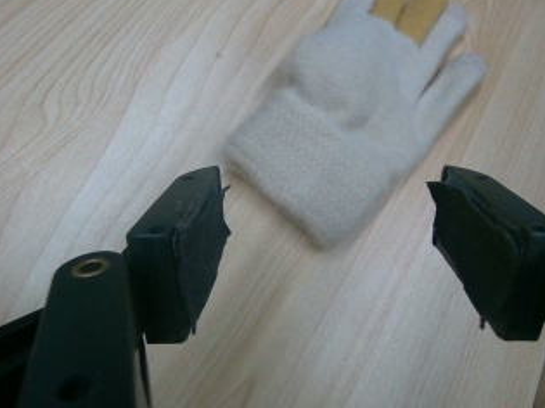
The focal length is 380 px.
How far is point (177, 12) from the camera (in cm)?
22.0
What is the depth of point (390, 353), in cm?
17.7
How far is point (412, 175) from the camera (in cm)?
21.2
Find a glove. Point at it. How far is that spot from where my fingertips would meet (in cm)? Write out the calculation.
Where the fingertips would meet: at (323, 184), depth ≈ 10.8 cm
Glove: at (338, 135), depth ≈ 18.9 cm
Ahead = object depth - fingertip depth = 18.9 - 10.8 = 8.1 cm
Right of the fingertips ≈ 1.1 cm
Down from the fingertips ≈ -2.8 cm
Distance = √(ahead² + right² + down²) = √(8.1² + 1.1² + (-2.8)²) = 8.6 cm
